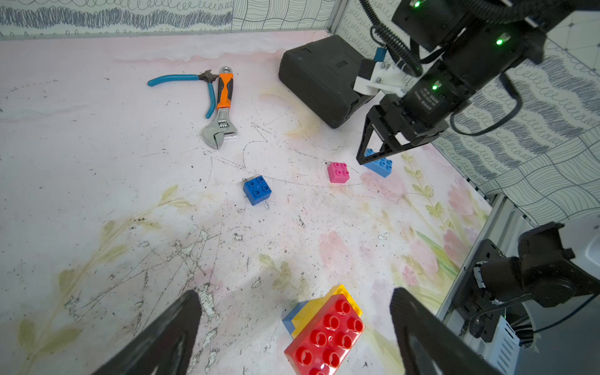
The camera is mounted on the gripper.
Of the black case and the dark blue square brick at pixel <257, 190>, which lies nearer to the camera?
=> the dark blue square brick
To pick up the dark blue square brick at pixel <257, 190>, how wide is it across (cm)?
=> 3.6 centimeters
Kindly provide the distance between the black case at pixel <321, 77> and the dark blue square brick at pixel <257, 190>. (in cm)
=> 27.7 centimeters
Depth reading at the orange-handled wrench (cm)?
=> 40.0 centimeters
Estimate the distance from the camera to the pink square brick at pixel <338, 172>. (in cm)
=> 39.3 centimeters
